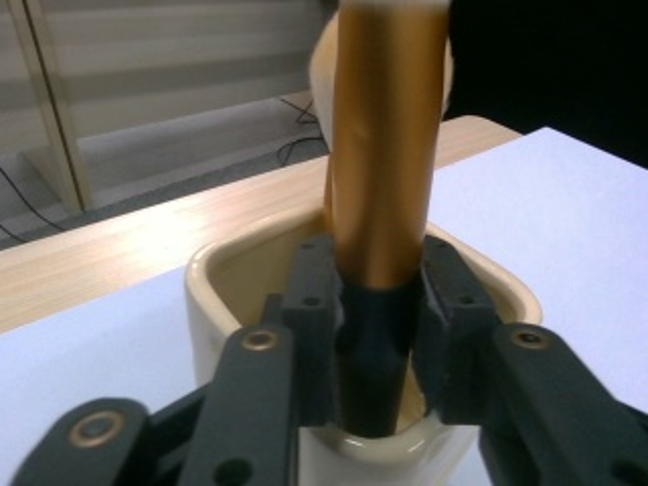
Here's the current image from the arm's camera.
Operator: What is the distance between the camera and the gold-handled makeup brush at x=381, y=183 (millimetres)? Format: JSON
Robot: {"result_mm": 78}
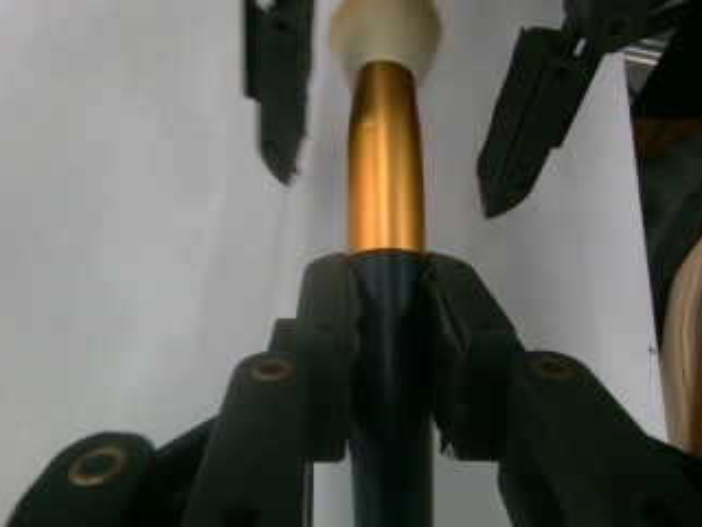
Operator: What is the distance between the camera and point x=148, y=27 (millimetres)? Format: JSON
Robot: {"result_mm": 186}
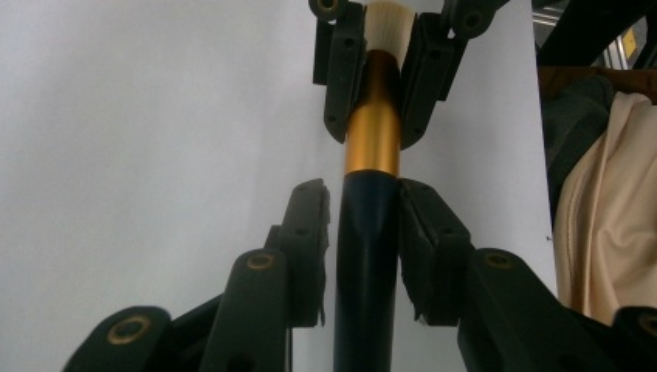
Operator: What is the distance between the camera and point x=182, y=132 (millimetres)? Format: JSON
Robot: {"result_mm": 153}
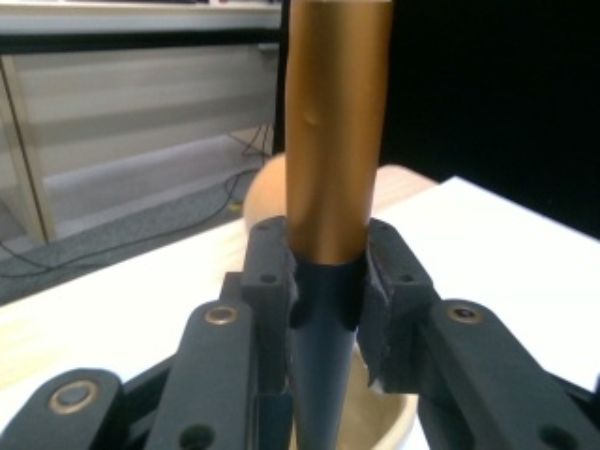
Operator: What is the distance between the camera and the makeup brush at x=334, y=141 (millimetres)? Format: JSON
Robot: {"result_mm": 74}
